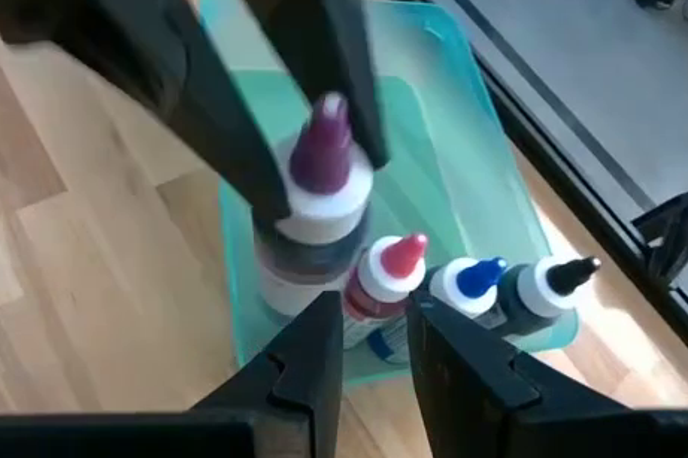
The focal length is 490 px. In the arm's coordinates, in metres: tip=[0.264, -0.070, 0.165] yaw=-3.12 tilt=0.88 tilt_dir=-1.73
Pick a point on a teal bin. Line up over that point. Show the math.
Teal bin: at (475, 135)
Where the gripper would land: (282, 417)
Error right in the image ≈ 0.146 m
Error up in the image ≈ 0.222 m
Image right, in the arm's axes = (cos(yaw), sin(yaw)) = (cos(-3.12), sin(-3.12)) = (-1.000, -0.022)
Image up, in the arm's axes = (-sin(yaw), cos(yaw)) = (0.022, -1.000)
Move = error right * image right + error up * image up = 0.146 * (-1.000, -0.022) + 0.222 * (0.022, -1.000) = (-0.141, -0.225) m
Goal = tip + move = (0.264, -0.070) + (-0.141, -0.225) = (0.123, -0.295) m
Distance to move = sqrt((-0.141)^2 + (-0.225)^2) = 0.266 m
Lined up already (within 0.02 m)? 0.266 >= 0.02, so no
